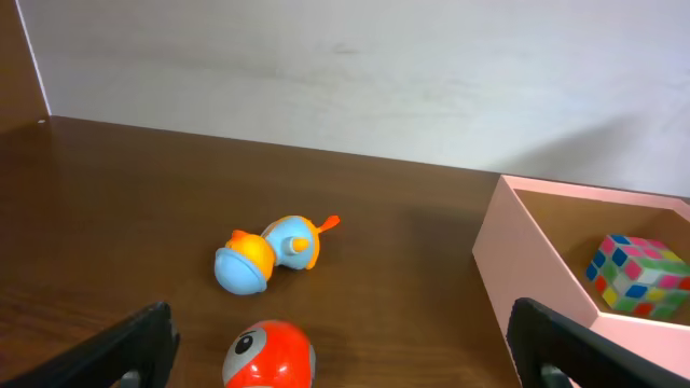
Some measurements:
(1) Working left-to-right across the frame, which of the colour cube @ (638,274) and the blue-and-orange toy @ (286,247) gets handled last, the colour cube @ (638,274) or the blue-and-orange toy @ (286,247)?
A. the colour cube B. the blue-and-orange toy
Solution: A
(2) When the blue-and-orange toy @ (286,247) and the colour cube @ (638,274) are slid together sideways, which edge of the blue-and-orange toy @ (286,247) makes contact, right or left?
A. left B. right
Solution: B
